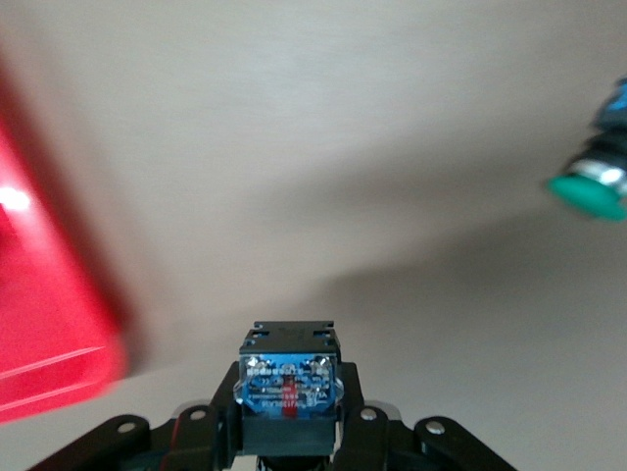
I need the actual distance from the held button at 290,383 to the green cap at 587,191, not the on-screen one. 16.4 cm.
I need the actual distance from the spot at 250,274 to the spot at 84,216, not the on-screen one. 11.4 cm.
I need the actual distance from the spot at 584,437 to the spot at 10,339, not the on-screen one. 40.7 cm.
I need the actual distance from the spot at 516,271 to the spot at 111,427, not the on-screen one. 21.3 cm.
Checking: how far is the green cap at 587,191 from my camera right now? 18.0 cm.
